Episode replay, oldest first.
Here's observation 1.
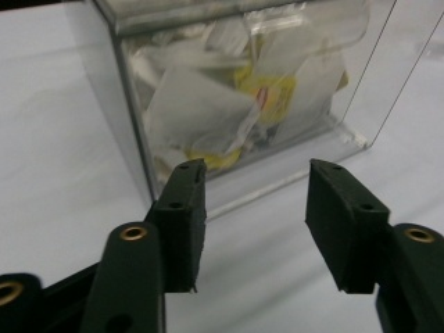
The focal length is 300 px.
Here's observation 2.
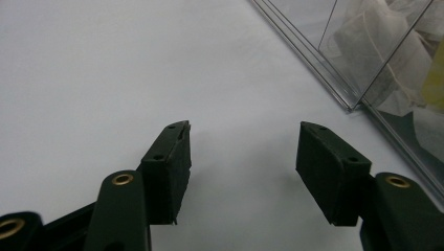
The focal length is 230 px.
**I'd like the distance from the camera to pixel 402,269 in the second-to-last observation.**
~5.9 centimeters.

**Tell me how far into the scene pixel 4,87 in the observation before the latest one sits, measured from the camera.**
~24.9 centimeters.

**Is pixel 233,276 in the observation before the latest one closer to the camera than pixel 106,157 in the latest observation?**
No.

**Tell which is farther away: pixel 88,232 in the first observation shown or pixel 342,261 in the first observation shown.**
Pixel 88,232 in the first observation shown.

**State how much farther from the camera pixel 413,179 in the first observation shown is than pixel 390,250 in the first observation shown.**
~12.7 centimeters.

